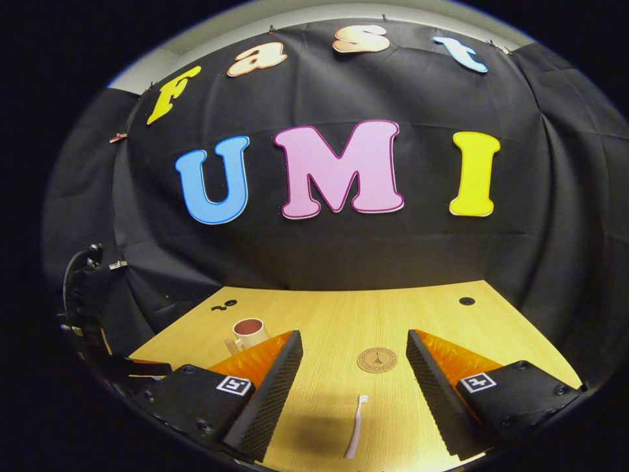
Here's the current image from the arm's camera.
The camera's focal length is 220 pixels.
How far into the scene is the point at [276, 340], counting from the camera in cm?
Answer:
about 13.2 centimeters
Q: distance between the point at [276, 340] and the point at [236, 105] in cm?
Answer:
about 72.9 centimeters
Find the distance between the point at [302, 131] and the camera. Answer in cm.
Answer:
about 52.9 centimeters
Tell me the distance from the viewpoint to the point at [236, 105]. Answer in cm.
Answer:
about 52.8 centimeters
